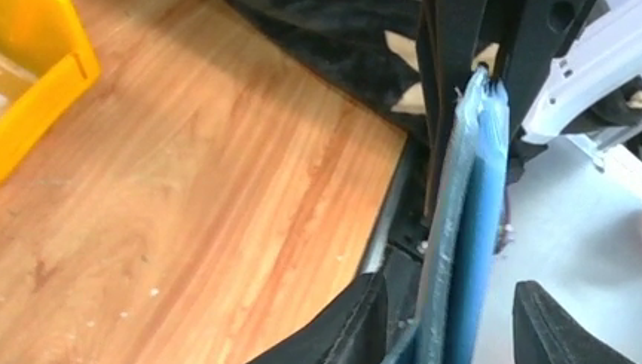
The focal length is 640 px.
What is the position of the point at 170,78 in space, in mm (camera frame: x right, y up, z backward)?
(-124, 88, -589)

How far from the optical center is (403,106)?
659mm

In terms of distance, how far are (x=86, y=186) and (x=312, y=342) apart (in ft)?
1.42

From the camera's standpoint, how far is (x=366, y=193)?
63.5 centimetres

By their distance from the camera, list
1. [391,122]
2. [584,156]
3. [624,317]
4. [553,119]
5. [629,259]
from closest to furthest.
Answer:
[553,119] → [391,122] → [624,317] → [629,259] → [584,156]

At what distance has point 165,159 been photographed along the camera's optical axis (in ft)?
1.79

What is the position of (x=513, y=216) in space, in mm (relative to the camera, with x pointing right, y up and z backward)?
(229, -41, -738)

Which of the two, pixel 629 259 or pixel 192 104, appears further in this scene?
pixel 629 259

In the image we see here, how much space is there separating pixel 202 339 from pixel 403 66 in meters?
0.30

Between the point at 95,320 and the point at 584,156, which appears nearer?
the point at 95,320

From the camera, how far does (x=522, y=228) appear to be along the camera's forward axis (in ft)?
2.42

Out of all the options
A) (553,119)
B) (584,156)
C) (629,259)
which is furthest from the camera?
(584,156)

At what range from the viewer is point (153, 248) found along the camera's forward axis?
502mm

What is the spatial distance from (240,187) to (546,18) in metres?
0.41

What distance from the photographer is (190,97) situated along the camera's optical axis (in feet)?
1.93

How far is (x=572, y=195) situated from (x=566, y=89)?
0.34 meters

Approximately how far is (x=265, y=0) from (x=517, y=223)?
0.38 metres

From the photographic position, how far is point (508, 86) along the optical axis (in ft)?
0.66

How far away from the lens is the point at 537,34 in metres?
0.19

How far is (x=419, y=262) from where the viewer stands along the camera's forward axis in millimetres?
626

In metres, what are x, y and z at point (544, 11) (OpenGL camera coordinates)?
(0.067, 0.052, -0.187)

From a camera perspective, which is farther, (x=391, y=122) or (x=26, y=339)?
(x=391, y=122)

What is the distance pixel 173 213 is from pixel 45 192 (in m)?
0.09
